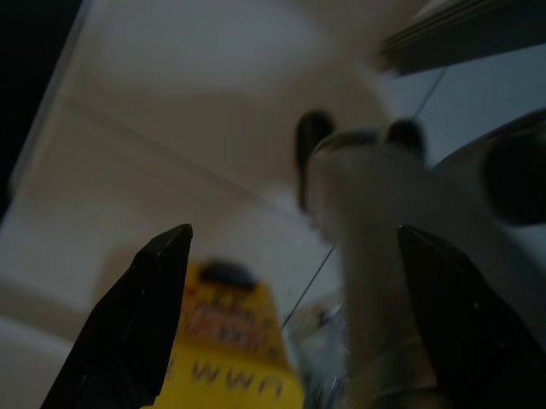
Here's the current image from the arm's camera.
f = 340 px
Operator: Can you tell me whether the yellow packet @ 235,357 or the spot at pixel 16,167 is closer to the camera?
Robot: the yellow packet @ 235,357
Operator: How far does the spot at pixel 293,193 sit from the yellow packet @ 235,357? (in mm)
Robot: 286 mm
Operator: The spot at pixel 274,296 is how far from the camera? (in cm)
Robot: 67 cm
